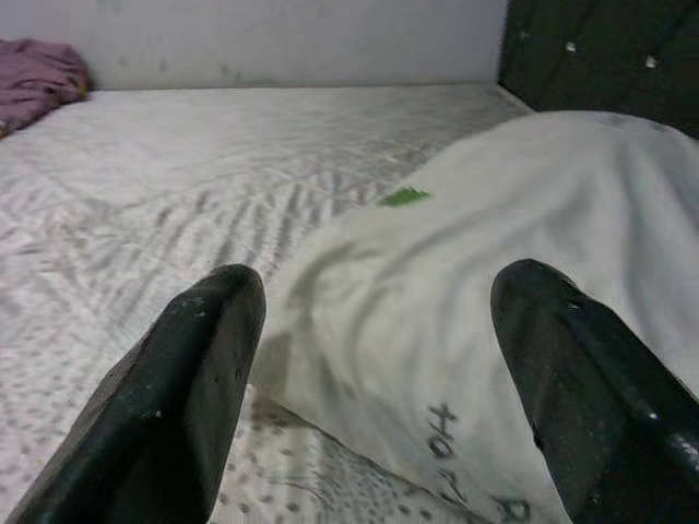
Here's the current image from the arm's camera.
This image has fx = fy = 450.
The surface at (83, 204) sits 708 millimeters from the camera.
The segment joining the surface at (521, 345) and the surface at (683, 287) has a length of 224 millimeters.
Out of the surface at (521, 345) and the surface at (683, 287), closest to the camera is the surface at (521, 345).
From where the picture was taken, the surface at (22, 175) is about 815 millimeters away.
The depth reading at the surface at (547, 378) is 80 millimeters.
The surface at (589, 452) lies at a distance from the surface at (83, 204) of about 800 millimeters.
